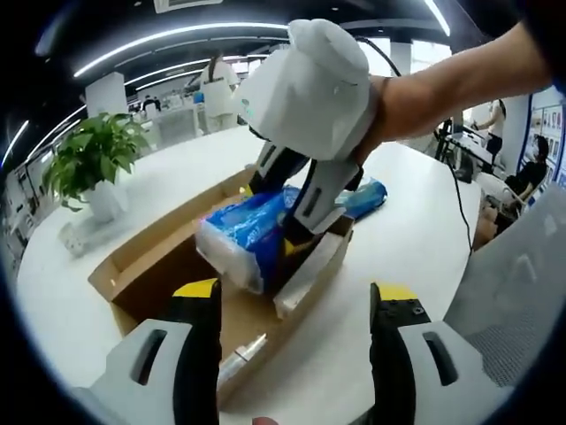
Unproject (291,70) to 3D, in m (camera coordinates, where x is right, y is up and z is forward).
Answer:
(0.000, 0.063, 0.071)

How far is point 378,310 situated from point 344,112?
4.07 inches

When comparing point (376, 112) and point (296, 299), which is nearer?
point (376, 112)

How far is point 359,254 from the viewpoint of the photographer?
28.9 centimetres

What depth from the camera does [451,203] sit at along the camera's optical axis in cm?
38.8

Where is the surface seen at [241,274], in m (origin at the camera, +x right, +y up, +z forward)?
(-0.041, -0.057, 0.144)

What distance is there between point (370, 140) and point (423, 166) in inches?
25.38

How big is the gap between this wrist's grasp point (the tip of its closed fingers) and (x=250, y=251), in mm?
37

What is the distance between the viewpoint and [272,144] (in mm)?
173

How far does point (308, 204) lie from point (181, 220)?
298 mm

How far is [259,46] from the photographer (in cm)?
476.6

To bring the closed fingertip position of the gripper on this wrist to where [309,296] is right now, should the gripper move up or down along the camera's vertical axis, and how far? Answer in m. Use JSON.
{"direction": "down", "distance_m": 0.049}

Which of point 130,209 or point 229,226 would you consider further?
point 130,209

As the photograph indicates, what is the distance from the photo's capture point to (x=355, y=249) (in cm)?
29.9

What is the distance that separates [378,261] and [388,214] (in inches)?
5.28

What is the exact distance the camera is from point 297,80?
7.1 cm

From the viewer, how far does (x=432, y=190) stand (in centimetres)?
43.8

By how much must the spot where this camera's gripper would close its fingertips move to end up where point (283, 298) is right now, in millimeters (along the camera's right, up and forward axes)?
(-5, -43, 48)

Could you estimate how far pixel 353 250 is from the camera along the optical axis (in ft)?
0.98

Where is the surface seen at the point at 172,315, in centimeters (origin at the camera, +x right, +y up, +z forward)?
(-5.2, -4.9, 6.0)

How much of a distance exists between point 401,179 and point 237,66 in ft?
11.84

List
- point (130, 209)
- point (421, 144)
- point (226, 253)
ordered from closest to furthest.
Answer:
point (226, 253) → point (130, 209) → point (421, 144)

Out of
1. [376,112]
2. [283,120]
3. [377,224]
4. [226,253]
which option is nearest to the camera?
[283,120]

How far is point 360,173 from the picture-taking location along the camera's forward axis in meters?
0.14

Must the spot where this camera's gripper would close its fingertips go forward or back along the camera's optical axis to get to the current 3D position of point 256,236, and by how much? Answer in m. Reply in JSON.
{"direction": "forward", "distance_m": 0.024}

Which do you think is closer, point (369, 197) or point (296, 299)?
point (296, 299)

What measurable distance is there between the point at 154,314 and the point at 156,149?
1832 mm
